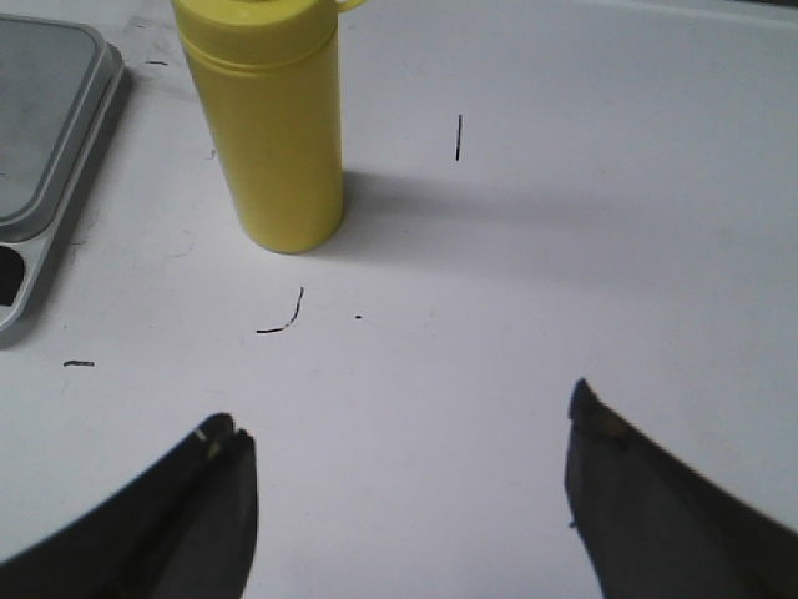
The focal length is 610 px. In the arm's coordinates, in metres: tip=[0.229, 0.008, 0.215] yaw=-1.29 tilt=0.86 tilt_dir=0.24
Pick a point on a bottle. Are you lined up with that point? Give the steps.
Bottle: pixel (262, 56)
Going straight down, the gripper lands at: (393, 556)
Gap right in the image ≈ -0.049 m
Gap up in the image ≈ 0.157 m
Image right, in the arm's axes = (cos(yaw), sin(yaw)) = (cos(-1.29), sin(-1.29)) = (0.277, -0.961)
Image up, in the arm's axes = (-sin(yaw), cos(yaw)) = (0.961, 0.277)
Move = gap right * image right + gap up * image up = -0.049 * (0.277, -0.961) + 0.157 * (0.961, 0.277) = (0.137, 0.091) m
New position = tip + move = (0.229, 0.008) + (0.137, 0.091) = (0.366, 0.099) m
Distance to move = sqrt(0.137^2 + 0.091^2) = 0.164 m
Lined up (within 0.02 m)? 0.164 >= 0.02, so no
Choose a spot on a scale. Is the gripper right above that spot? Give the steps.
Scale: pixel (62, 71)
Going straight down, the gripper lands at: (393, 556)
Gap right in the image ≈ -0.191 m
Gap up in the image ≈ 0.259 m
Image right, in the arm's axes = (cos(yaw), sin(yaw)) = (cos(-1.29), sin(-1.29)) = (0.277, -0.961)
Image up, in the arm's axes = (-sin(yaw), cos(yaw)) = (0.961, 0.277)
Move = gap right * image right + gap up * image up = -0.191 * (0.277, -0.961) + 0.259 * (0.961, 0.277) = (0.196, 0.255) m
New position = tip + move = (0.229, 0.008) + (0.196, 0.255) = (0.425, 0.263) m
Distance to move = sqrt(0.196^2 + 0.255^2) = 0.322 m
Lined up (within 0.02 m)? 0.322 >= 0.02, so no
